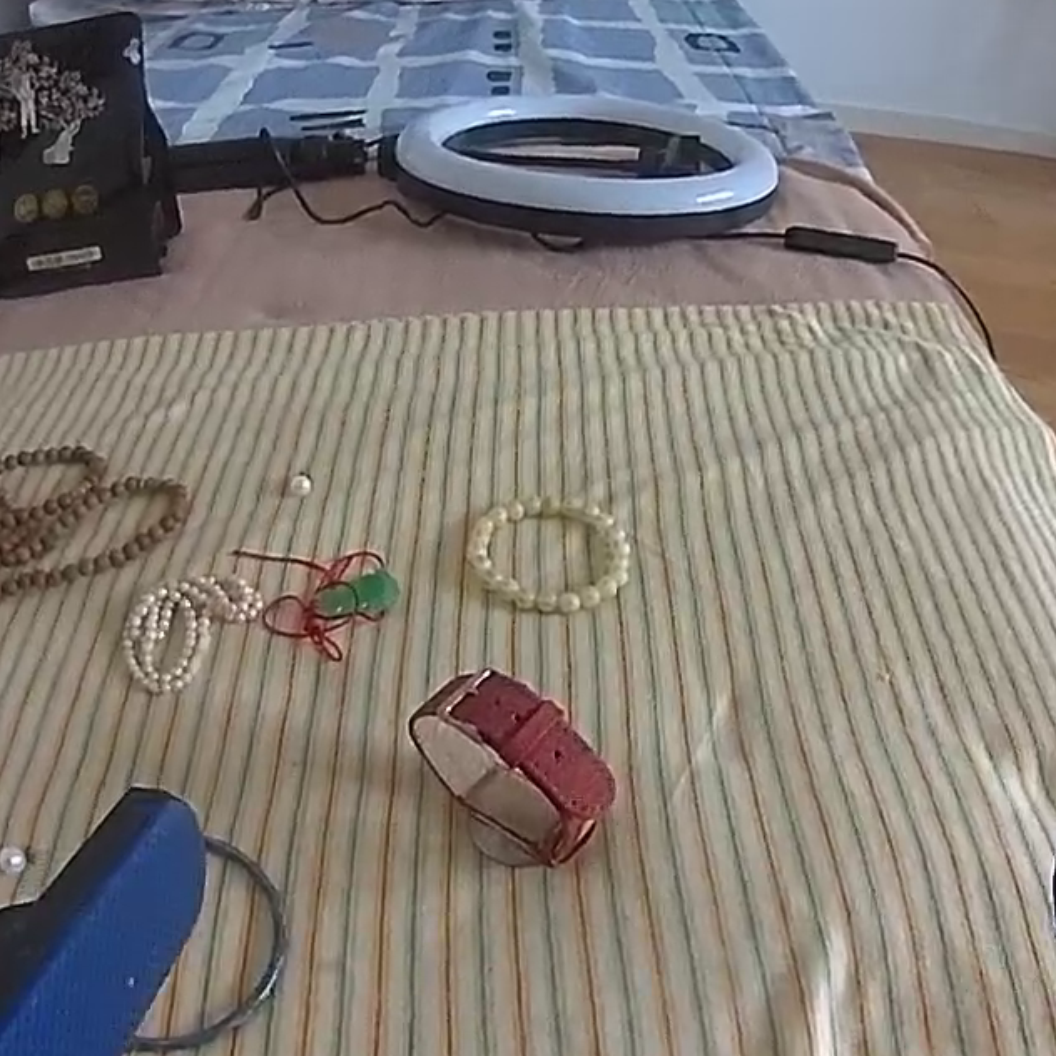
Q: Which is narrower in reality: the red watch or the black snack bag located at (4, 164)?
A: the red watch
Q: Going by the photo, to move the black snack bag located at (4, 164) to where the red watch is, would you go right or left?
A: right
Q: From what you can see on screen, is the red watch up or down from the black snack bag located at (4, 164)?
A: down
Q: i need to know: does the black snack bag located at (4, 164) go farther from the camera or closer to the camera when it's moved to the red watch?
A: closer
